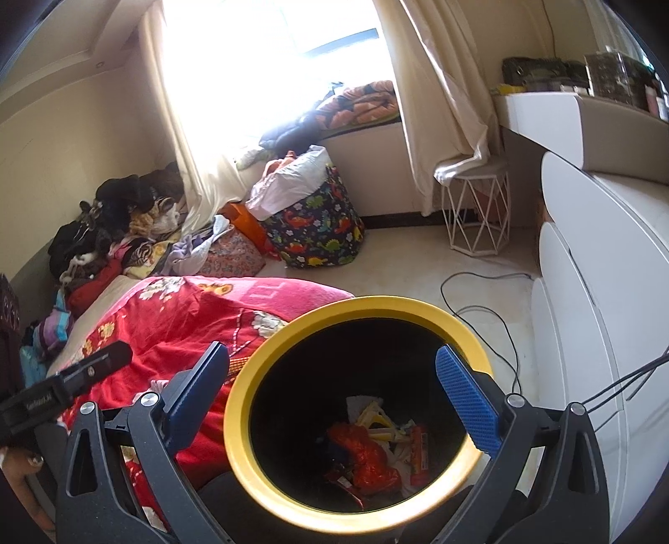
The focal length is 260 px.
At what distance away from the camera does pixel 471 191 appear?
107.3 centimetres

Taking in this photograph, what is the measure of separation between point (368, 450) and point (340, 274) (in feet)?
3.633

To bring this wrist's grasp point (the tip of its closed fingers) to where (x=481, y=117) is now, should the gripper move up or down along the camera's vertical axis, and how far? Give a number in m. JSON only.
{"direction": "up", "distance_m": 0.695}

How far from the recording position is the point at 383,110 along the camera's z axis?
114.9 centimetres

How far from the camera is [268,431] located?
0.254 metres

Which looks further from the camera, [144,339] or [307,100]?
[307,100]

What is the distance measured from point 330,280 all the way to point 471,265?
28.40 inches

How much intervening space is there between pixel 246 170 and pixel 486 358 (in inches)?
75.36

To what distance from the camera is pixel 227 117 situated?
167.5 centimetres

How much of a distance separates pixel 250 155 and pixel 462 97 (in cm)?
144.5

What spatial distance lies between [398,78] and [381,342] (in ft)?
3.741

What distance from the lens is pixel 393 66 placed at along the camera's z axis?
84.6 cm

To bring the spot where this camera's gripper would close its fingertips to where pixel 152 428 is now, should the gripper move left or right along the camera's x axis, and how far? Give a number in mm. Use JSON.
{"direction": "left", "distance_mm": 55}

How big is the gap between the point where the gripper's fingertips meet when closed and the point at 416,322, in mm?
185

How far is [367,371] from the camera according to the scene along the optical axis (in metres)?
0.367

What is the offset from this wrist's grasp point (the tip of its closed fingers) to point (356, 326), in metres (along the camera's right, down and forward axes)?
(0.030, 0.030, 0.198)

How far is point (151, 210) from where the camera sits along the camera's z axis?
147.2 cm

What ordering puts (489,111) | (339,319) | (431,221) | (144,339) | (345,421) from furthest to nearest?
(431,221)
(489,111)
(144,339)
(345,421)
(339,319)

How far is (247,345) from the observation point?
35.0 centimetres

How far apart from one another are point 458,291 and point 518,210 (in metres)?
0.614

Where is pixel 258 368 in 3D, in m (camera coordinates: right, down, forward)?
(-0.090, 0.113, 0.285)

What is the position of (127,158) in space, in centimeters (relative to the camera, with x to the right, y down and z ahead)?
(-208.9, -117.7, 177.7)

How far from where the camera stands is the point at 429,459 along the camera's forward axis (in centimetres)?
26.4

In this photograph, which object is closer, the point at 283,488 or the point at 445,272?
the point at 283,488

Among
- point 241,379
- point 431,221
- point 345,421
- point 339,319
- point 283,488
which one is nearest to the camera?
point 283,488

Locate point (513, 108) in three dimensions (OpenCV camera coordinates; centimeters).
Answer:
(61.6, -56.5, 56.9)

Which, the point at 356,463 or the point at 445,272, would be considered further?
the point at 445,272
